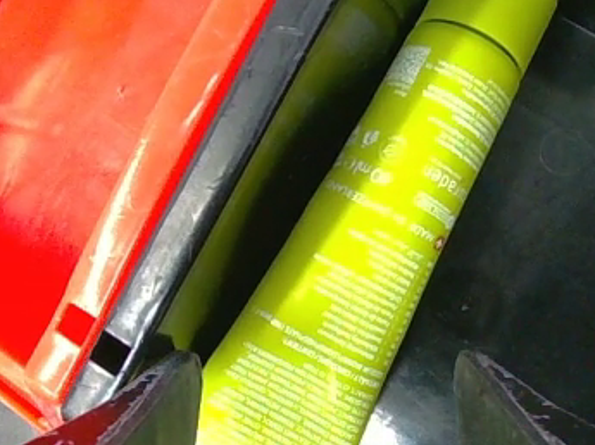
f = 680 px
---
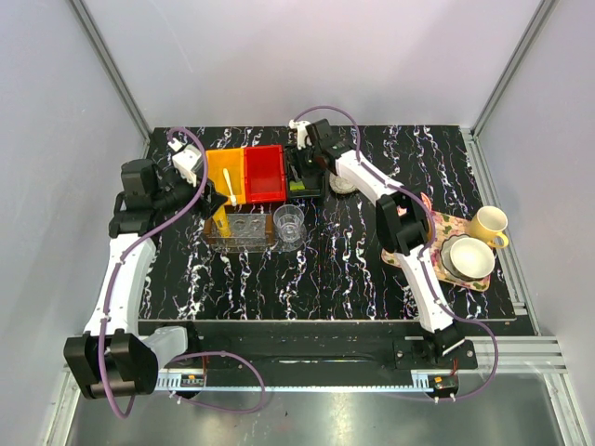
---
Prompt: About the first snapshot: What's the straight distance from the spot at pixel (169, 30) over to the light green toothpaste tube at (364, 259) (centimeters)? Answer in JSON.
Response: {"estimate_cm": 10}

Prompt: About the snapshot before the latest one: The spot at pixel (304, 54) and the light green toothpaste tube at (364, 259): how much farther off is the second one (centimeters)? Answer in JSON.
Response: {"estimate_cm": 3}

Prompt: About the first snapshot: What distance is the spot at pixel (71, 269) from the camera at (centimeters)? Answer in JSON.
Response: {"estimate_cm": 21}

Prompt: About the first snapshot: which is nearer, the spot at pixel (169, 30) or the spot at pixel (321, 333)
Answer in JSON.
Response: {"estimate": "spot at pixel (321, 333)"}

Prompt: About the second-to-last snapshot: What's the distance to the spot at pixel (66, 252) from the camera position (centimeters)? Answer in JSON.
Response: {"estimate_cm": 22}

